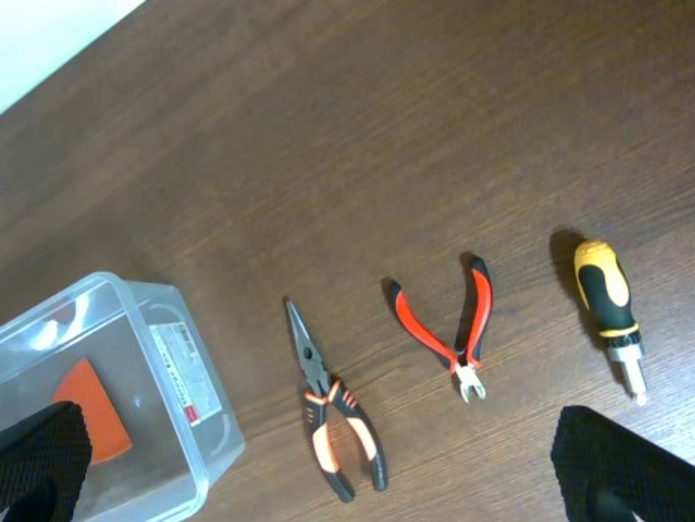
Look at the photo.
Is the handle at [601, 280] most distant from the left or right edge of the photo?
left
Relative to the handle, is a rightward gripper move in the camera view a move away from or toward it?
toward
